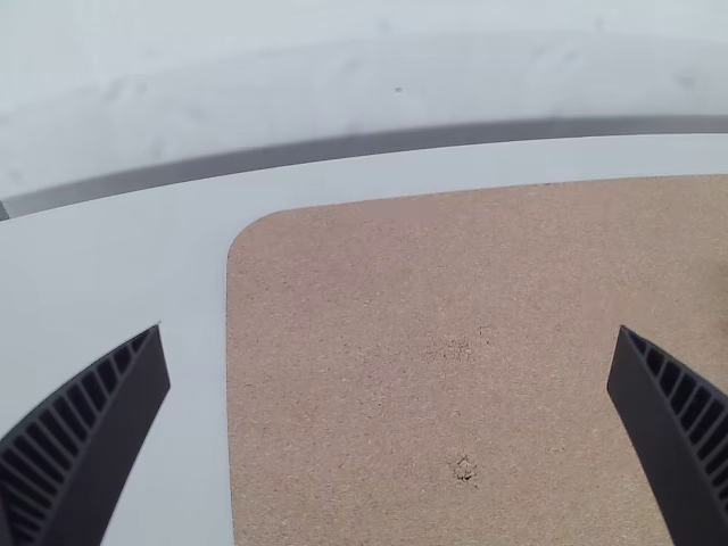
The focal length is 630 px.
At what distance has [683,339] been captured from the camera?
13.67 inches

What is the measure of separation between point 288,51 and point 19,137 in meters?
0.383

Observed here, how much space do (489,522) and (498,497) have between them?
14 mm

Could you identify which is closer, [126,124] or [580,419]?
[580,419]

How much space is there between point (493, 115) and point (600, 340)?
47.9 centimetres

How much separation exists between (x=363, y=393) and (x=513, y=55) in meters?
0.506

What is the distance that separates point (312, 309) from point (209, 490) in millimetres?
123

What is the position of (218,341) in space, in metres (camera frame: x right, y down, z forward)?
(-0.101, 0.033, 0.353)

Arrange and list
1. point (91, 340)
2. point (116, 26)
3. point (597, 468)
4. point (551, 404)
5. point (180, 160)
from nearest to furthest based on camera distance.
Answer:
point (597, 468)
point (551, 404)
point (91, 340)
point (116, 26)
point (180, 160)

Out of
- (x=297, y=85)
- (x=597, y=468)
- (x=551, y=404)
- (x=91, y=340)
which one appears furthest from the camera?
(x=297, y=85)

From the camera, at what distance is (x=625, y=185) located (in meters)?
0.422

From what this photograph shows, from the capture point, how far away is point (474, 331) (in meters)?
0.353

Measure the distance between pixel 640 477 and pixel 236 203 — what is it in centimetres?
31.1

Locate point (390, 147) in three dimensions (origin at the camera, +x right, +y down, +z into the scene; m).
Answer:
(-0.002, -0.174, 0.786)

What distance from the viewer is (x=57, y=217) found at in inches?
16.33

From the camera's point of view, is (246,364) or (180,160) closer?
(246,364)

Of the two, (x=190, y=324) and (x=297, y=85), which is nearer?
(x=190, y=324)

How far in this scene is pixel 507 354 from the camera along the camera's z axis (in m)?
0.344

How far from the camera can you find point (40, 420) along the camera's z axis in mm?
85

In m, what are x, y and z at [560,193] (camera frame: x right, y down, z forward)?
(0.115, -0.062, 0.416)

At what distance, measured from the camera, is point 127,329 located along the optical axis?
1.172 feet

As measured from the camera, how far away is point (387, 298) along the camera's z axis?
367 millimetres

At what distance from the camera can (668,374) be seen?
11.2 cm
